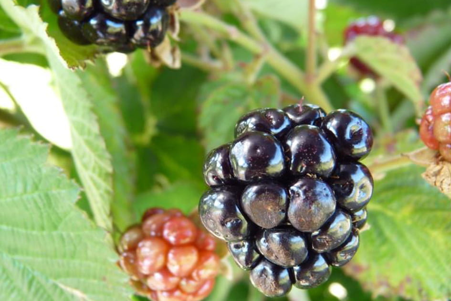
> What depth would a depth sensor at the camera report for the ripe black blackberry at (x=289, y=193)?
92 millimetres
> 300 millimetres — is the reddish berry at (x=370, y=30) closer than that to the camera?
Yes
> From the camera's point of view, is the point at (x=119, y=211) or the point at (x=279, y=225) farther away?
The point at (x=119, y=211)
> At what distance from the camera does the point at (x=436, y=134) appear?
102 millimetres
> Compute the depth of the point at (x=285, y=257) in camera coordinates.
92 millimetres
